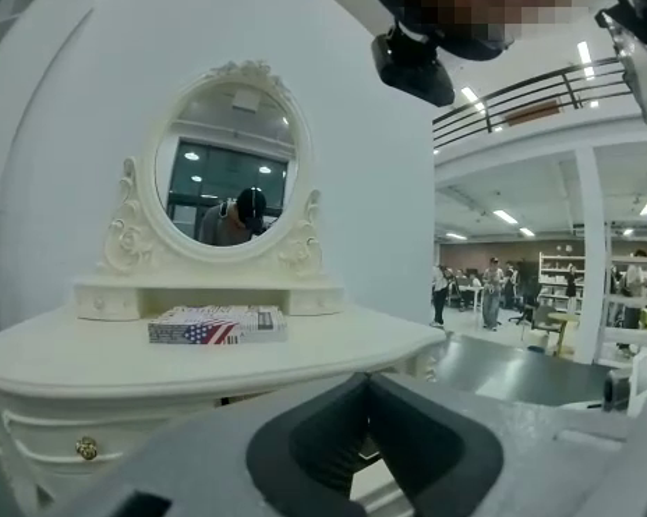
Is the tabletop at pixel [198, 351] in excess of 800 millimetres from the lens? Answer yes or no. no
Depth to the spot at pixel [518, 245], please. Answer in millimetres. approximately 3947 millimetres
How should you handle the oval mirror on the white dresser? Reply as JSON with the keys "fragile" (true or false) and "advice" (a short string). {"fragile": true, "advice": "Avoid bumping or pressing on the glass, and move slowly near it."}
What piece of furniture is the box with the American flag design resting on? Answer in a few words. On the white vanity table
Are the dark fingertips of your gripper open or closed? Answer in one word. Closed
What's the distance from my viewpoint to the spot at pixel [407, 95] in millimetres? approximately 1031 millimetres
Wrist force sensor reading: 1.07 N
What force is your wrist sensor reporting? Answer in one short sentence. My wrist force sensor reports 1.07 N.
Between the spot at pixel [395, 101] and the spot at pixel [257, 301], which is further from where the shot was taken? the spot at pixel [395, 101]
